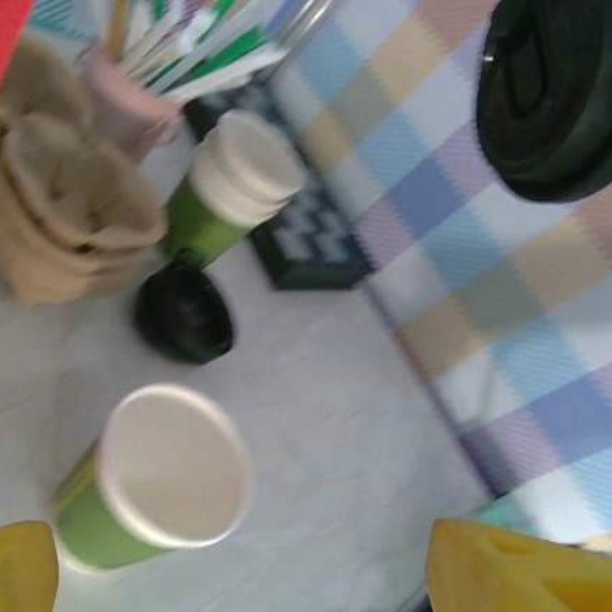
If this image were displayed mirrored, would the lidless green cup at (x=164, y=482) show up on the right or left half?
right
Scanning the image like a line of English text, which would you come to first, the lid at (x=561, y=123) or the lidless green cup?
the lidless green cup
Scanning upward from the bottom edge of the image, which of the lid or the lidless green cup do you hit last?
the lid
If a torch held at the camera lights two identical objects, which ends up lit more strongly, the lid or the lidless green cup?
the lid
